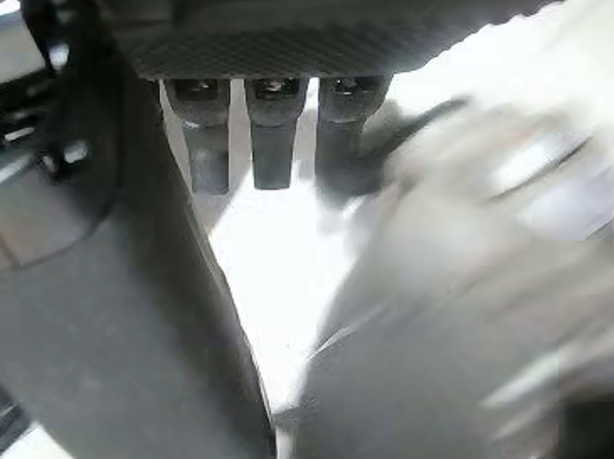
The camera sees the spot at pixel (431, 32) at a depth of 7 centimeters.
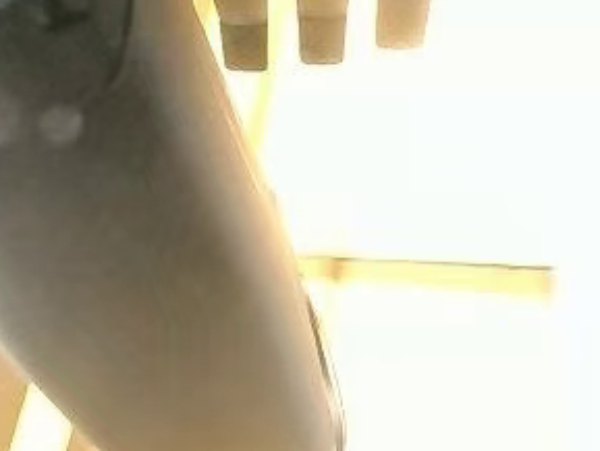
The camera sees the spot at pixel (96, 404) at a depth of 8 centimeters.
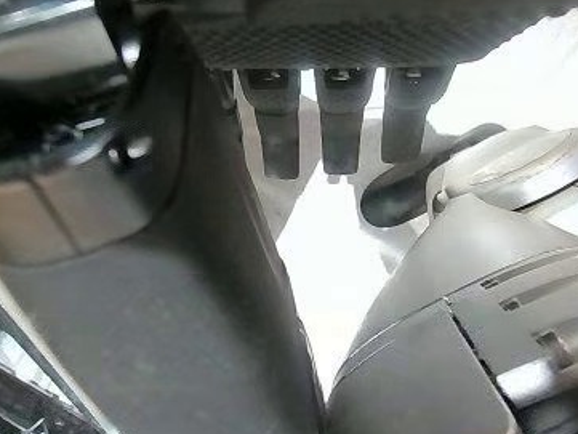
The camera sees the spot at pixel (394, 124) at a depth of 14 centimeters.
